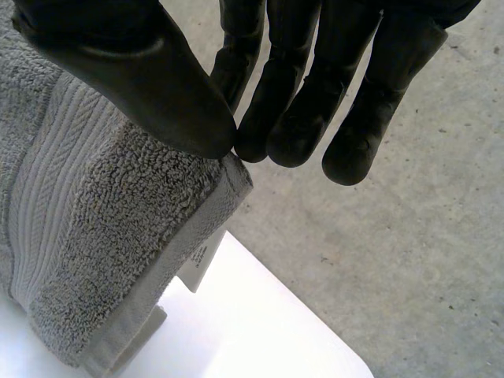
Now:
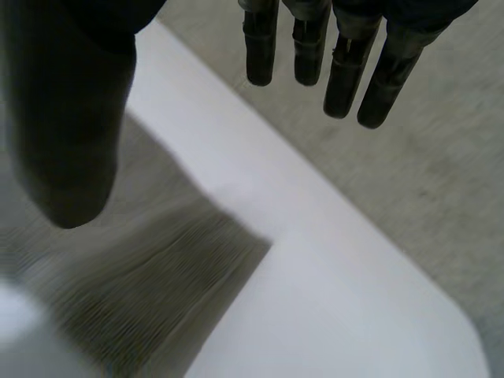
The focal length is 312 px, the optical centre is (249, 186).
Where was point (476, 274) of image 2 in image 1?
[371, 328]
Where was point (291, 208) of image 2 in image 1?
[207, 276]
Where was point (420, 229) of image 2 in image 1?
[325, 290]
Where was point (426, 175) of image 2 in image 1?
[324, 243]
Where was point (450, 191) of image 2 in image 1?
[343, 257]
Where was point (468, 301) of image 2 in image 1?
[368, 353]
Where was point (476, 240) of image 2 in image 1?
[367, 298]
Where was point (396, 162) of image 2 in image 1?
[300, 233]
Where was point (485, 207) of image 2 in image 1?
[370, 269]
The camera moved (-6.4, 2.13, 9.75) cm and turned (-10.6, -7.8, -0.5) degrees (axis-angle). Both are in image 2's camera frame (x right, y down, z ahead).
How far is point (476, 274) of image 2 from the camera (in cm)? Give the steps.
Same point in image 1: (371, 328)
Lens distortion: small
With the camera's turn undone = (371, 328) rotated by (10.6, 7.8, 0.5) degrees = (412, 271)
Disparity in x = 412 - 476 = -64 px
Pixels from centre = 412 - 249 = 163 px
Depth = (focal length · move right - pixels from centre · move ahead) / disparity = (312 · (-6.4) - 163 · 9.75) / (-64) = (-1996.8 - 1589.25) / (-64) = -3586.05 / (-64) = 56.0 cm
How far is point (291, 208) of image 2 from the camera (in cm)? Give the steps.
Same point in image 1: (207, 276)
Lens distortion: small
With the camera's turn undone = (207, 276) rotated by (10.6, 7.8, 0.5) degrees = (250, 215)
Disparity in x = 250 - 291 = -41 px
Pixels from centre = 250 - 249 = 1 px
Depth = (focal length · move right - pixels from centre · move ahead) / disparity = (312 · (-6.4) - 1 · 9.75) / (-41) = (-1996.8 - 9.75) / (-41) = -2006.55 / (-41) = 48.9 cm
